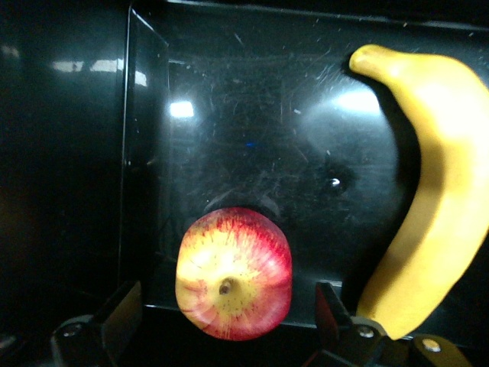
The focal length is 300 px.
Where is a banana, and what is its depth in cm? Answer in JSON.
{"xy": [435, 199], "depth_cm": 17.1}
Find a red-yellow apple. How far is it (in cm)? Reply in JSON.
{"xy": [233, 272], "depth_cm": 15.1}
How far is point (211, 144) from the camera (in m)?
0.205
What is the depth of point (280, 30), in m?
0.190
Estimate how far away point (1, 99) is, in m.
0.114
